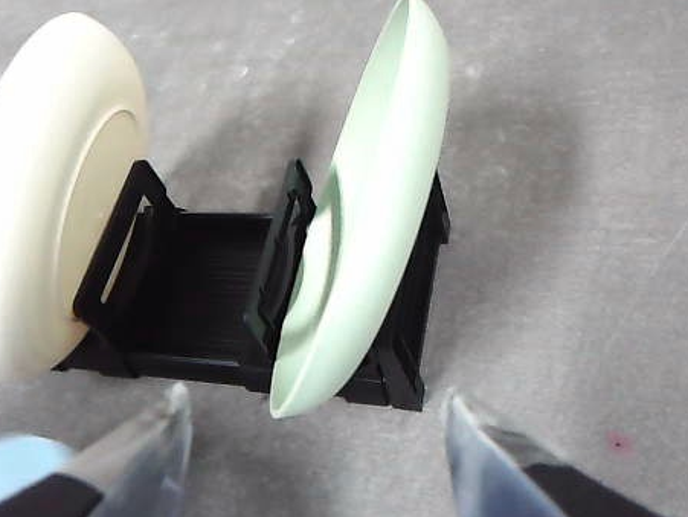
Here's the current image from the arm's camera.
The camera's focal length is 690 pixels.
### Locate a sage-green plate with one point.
column 376, row 205

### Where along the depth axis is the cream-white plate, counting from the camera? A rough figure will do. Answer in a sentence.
The distance between the lens and the cream-white plate is 12 in.

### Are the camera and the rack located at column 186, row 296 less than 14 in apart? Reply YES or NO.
NO

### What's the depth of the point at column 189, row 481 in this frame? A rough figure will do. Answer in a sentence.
Seen from the camera, the point at column 189, row 481 lies at a depth of 14 in.

